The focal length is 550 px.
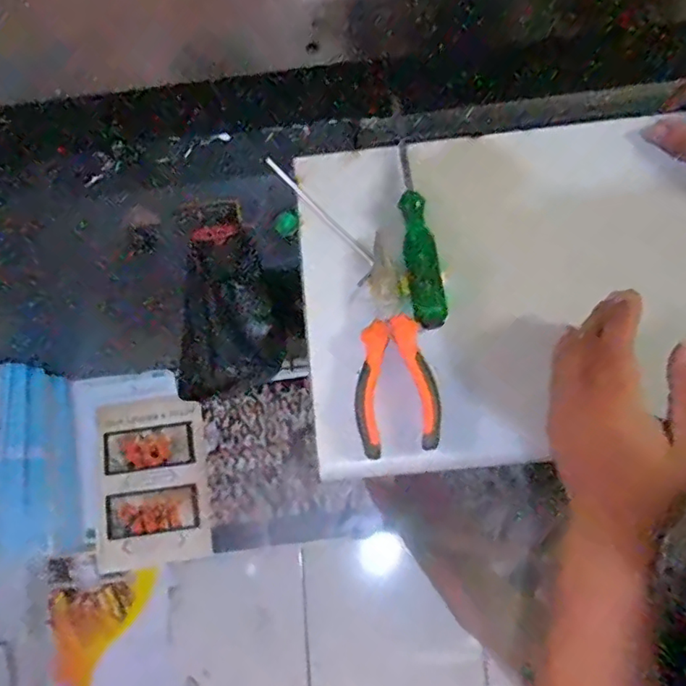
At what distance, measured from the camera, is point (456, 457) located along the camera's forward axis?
38.2 centimetres

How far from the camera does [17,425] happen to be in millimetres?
926

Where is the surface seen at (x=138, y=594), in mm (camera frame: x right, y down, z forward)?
(-376, 463, 1009)

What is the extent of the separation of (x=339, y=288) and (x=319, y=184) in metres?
0.086

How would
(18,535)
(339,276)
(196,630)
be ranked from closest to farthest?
(339,276) < (18,535) < (196,630)

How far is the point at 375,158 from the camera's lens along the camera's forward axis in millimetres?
424

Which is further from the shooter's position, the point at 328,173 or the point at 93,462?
the point at 93,462

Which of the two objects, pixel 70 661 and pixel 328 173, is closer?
pixel 328 173

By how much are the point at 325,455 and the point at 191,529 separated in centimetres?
74.5

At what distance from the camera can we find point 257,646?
987 mm

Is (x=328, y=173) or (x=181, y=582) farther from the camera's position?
(x=181, y=582)

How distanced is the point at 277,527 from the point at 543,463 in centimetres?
73.9

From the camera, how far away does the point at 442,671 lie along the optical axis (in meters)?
0.961

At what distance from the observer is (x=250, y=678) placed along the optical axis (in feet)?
3.203

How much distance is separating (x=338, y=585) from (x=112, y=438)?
0.507 meters

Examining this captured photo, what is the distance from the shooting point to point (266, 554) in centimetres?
101.3

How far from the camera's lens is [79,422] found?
3.366 ft

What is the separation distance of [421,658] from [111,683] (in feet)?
1.809

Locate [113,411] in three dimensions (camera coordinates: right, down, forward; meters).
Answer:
(-0.443, 0.132, 1.061)

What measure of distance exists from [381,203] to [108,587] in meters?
0.932

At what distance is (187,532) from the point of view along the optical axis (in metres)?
1.022

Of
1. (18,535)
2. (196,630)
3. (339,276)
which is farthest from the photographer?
(196,630)

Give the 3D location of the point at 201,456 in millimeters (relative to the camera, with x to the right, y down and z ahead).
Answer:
(-269, 217, 1042)
